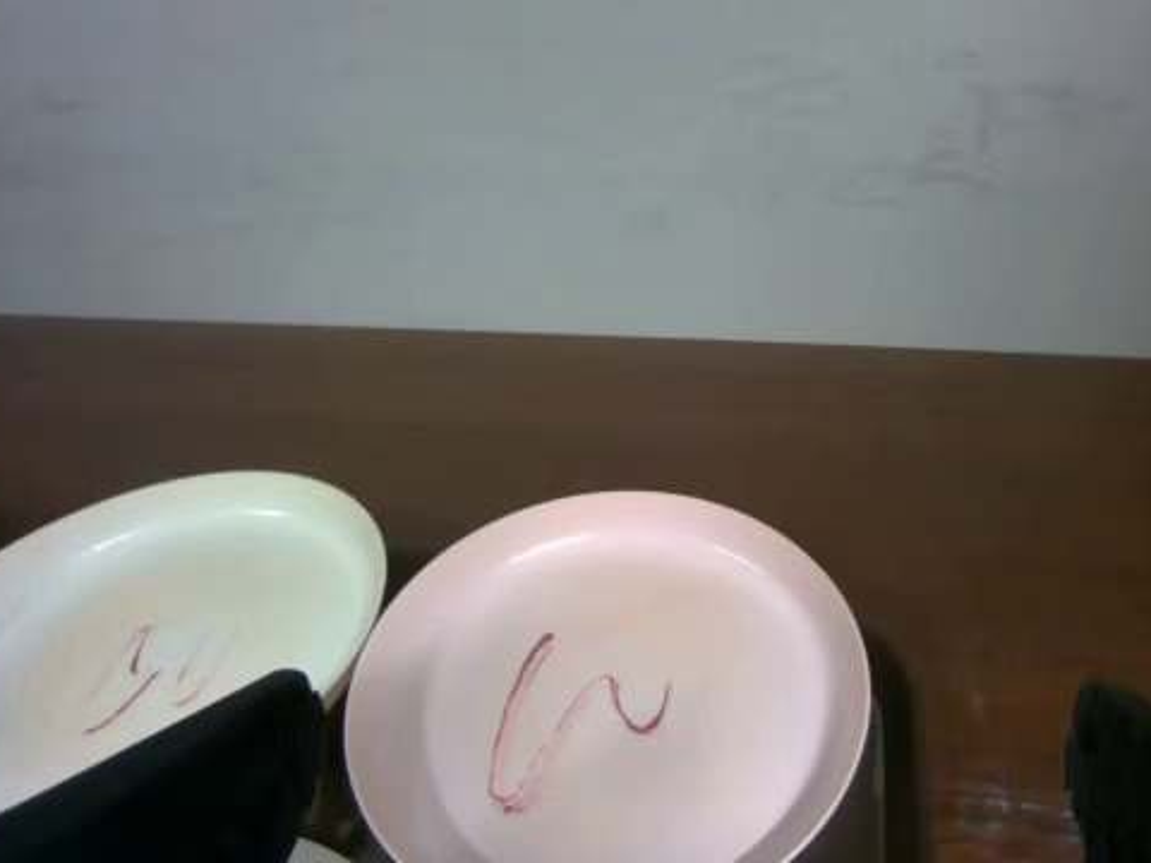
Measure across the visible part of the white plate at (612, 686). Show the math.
Physical span: about 18.1 cm
Opposite edges: (356, 677), (866, 677)
Apparent span = 866 - 356 = 510 px
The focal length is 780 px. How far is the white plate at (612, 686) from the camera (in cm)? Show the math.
Distance from the camera = focal length * physical span / apparent span = 780 * 18.1 / 510 = 27.7 cm
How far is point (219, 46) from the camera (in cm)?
51.6
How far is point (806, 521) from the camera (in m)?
0.399
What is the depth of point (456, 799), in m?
0.253
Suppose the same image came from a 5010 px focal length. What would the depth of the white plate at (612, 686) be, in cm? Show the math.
Distance from the camera = focal length * physical span / apparent span = 5010 * 18.1 / 510 = 177.8 cm
